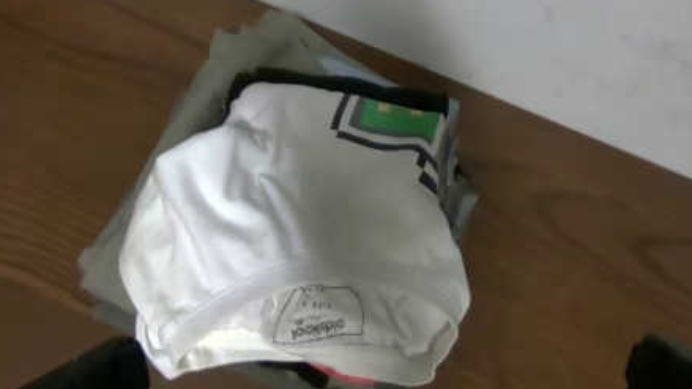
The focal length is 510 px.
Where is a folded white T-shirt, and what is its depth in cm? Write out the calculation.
Position in the image: (301, 251)
Endpoints: (129, 227), (452, 238)
Apparent span = √((452 − 129)² + (238 − 227)²) = 323 px
Real span ≈ 22.2 cm
Distance from the camera = focal length × real span ÷ apparent span = 510 × 22.2 ÷ 323 = 35.1 cm
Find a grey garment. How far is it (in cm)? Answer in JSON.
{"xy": [252, 54], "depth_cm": 45.9}
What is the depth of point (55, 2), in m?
0.521
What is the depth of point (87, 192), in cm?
44.8
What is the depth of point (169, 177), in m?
0.336
